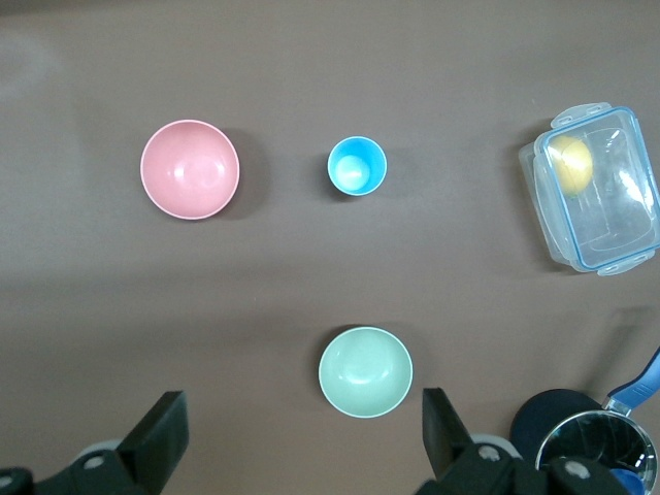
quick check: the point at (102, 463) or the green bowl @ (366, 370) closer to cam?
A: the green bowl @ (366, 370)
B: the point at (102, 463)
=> B
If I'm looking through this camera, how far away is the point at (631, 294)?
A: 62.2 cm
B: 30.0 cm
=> A
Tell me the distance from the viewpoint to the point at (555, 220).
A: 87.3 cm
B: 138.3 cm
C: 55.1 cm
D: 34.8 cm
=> C
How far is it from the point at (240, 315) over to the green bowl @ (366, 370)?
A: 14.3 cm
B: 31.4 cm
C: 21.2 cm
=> C
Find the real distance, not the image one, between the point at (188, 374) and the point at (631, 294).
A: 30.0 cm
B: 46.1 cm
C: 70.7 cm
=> C
